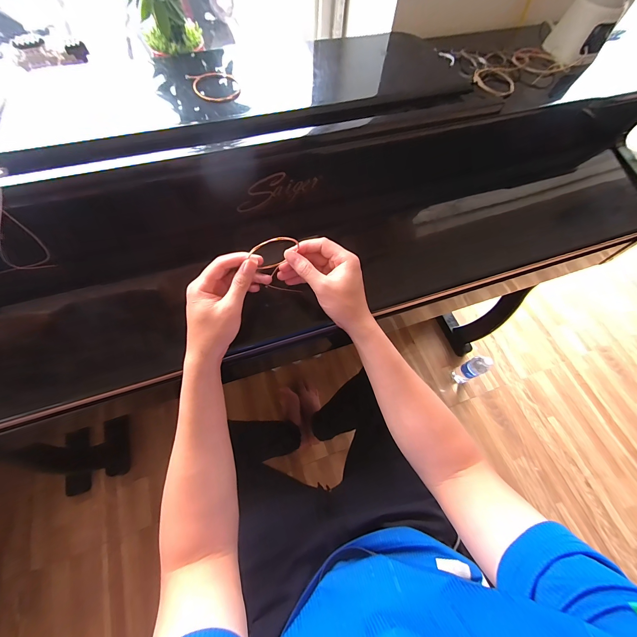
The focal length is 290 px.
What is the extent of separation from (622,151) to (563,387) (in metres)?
0.932

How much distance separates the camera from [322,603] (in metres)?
0.331

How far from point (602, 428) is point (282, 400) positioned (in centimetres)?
121.1

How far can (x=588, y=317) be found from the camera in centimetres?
129.2

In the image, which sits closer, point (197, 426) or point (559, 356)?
point (197, 426)

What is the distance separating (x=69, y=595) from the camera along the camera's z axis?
2.873 feet

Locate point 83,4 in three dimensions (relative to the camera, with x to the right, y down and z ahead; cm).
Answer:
(-86.9, -116.2, 106.1)

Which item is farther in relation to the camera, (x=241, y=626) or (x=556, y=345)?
(x=556, y=345)

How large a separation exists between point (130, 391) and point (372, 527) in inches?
50.19

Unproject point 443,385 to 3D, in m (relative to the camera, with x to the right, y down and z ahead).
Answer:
(0.501, 0.269, 1.150)

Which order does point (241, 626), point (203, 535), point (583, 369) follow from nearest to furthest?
1. point (241, 626)
2. point (203, 535)
3. point (583, 369)

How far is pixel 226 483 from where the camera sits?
0.352 meters

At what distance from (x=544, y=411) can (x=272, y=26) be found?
1.966m

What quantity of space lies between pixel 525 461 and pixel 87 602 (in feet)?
4.925

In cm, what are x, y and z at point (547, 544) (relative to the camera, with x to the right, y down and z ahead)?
(20.9, 20.6, 26.2)

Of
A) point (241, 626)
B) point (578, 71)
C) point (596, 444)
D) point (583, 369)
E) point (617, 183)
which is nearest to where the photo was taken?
point (241, 626)

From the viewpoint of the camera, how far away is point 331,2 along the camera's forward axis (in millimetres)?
580

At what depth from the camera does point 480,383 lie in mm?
1140

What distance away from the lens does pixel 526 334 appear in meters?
1.245

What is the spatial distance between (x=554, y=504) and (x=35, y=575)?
5.612ft

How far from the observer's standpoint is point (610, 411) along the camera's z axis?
111.3cm

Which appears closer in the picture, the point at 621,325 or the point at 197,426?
the point at 197,426

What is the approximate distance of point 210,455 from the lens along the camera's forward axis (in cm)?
33.7
